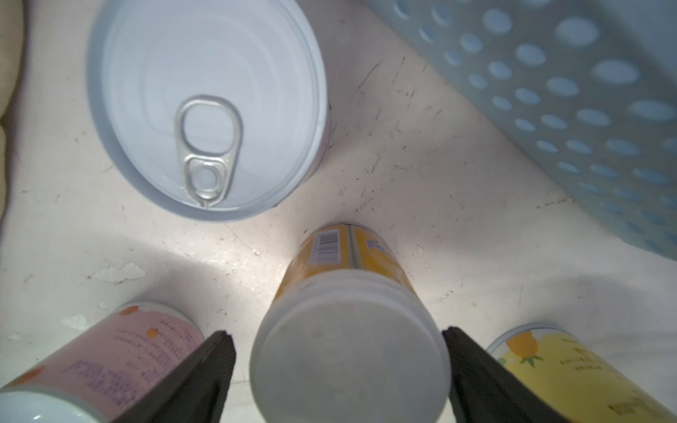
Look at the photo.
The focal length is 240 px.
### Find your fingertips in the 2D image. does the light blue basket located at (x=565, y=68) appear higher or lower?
Higher

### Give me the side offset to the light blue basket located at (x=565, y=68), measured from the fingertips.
7.4 cm right

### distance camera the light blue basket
7.7 cm

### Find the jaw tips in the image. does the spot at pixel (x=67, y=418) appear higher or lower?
Lower

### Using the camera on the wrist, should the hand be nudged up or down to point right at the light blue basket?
Up

